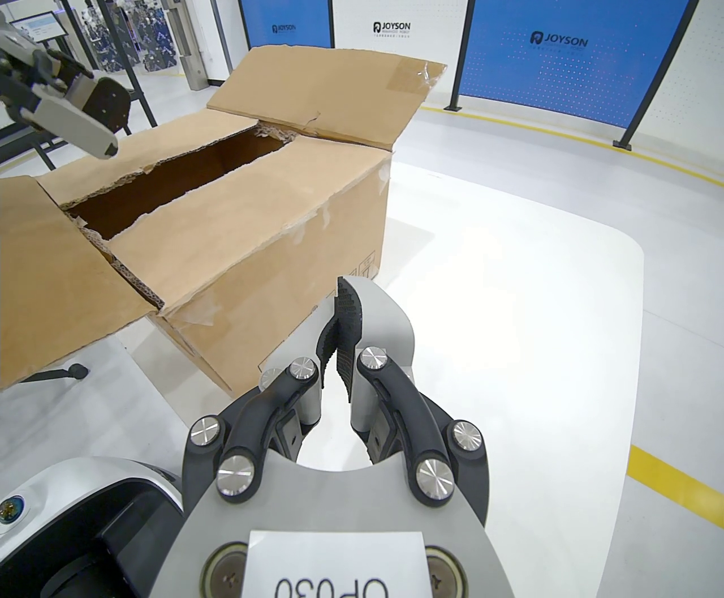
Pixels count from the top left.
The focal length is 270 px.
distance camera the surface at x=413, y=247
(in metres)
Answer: About 0.404 m
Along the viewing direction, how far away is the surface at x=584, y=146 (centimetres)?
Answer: About 189.5 cm
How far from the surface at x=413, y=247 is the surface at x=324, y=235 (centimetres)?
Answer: About 21.5 cm
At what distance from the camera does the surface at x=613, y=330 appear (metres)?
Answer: About 0.293 m
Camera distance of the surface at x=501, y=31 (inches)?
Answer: About 74.6 in
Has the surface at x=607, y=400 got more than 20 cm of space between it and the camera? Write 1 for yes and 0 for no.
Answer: 1
